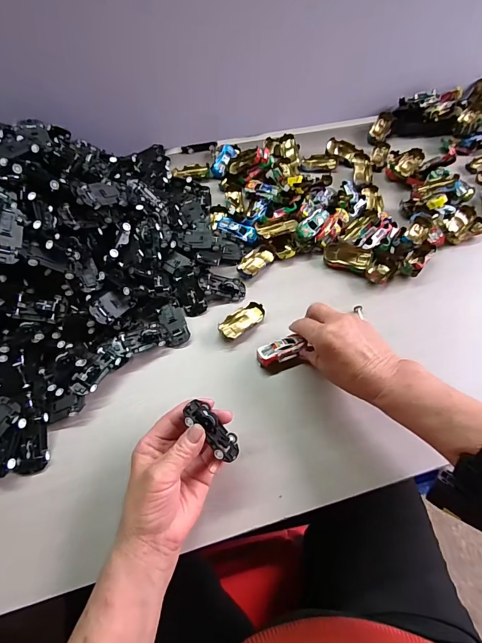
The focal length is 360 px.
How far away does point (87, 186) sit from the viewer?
42.4 centimetres

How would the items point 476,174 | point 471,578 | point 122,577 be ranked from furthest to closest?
point 471,578 → point 476,174 → point 122,577

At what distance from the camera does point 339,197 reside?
1.858 ft

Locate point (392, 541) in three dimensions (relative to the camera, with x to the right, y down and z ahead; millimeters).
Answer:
(205, 297, 481)

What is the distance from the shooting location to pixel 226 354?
43.4cm

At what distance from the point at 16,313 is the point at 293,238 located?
359 mm

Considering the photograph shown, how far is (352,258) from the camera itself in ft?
1.64

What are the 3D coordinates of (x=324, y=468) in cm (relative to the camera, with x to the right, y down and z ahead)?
(8.7, 15.2, 37.0)

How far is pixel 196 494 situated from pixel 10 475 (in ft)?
0.62

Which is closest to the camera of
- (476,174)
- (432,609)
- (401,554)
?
(432,609)

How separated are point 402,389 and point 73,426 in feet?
1.09

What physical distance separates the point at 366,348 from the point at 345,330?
26 millimetres

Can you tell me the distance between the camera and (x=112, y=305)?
0.42 m

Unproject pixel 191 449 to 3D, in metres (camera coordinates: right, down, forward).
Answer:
(-0.043, 0.110, 0.308)

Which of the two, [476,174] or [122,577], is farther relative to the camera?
[476,174]

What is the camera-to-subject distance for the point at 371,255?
0.49 meters

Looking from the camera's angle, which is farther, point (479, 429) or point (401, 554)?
point (401, 554)

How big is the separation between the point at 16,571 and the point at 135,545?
128 mm

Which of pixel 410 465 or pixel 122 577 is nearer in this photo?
pixel 122 577

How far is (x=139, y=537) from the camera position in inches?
11.28

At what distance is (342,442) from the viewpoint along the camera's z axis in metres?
0.38

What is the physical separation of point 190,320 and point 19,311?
189 mm

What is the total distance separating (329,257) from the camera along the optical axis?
0.50m
